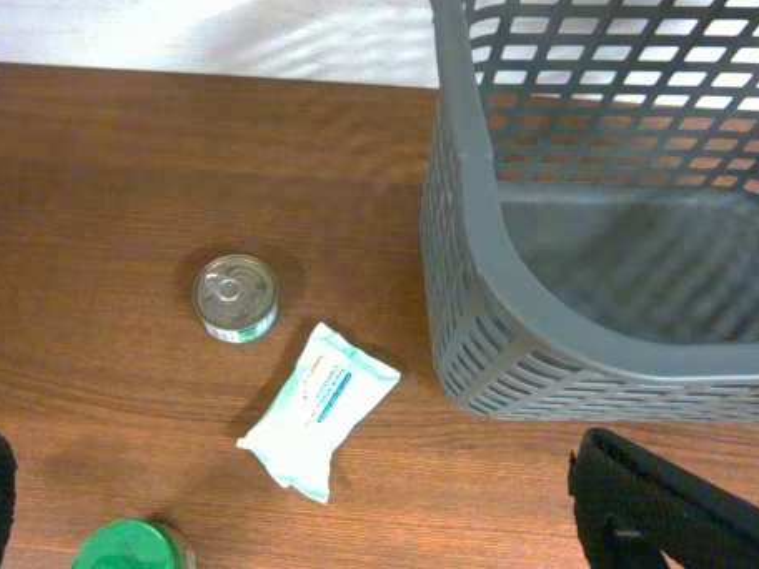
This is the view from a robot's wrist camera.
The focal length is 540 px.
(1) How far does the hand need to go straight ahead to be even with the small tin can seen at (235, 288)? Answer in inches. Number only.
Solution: 14.1
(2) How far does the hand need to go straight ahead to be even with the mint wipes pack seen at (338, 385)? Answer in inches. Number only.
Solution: 11.4
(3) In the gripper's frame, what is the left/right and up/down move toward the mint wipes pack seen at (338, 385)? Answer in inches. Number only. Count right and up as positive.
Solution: (0.9, -8.3)
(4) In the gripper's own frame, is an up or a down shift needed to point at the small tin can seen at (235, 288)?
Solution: down
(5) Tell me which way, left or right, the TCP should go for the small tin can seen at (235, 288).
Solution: left
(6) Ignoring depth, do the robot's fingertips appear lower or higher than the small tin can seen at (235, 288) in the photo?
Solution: lower
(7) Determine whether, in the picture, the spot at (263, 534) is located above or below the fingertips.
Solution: below
